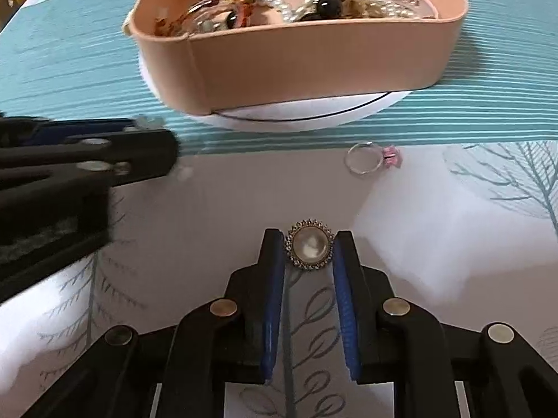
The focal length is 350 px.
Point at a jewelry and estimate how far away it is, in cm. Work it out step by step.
Location: (308, 243)
Opposite edges: (306, 269), (311, 219)
Apparent span = √((311 - 306)² + (269 - 219)²) = 50 px
True span ≈ 2.0 cm
Depth = focal length × true span / apparent span = 350 × 2.0 / 50 = 14.0 cm
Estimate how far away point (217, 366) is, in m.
0.062
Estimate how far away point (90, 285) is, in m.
0.120
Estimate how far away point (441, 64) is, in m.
0.166
